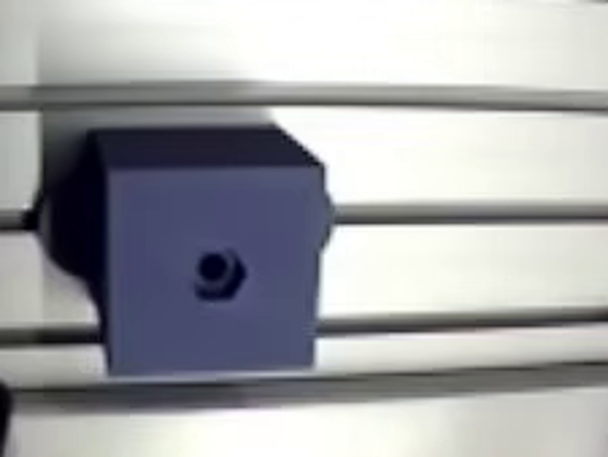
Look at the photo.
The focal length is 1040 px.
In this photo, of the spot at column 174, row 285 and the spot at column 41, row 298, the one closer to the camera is the spot at column 174, row 285.
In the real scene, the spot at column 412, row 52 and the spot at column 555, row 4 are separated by 71 millimeters, point to point.
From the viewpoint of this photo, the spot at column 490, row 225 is 457 millimeters away.
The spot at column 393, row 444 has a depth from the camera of 465 millimeters.
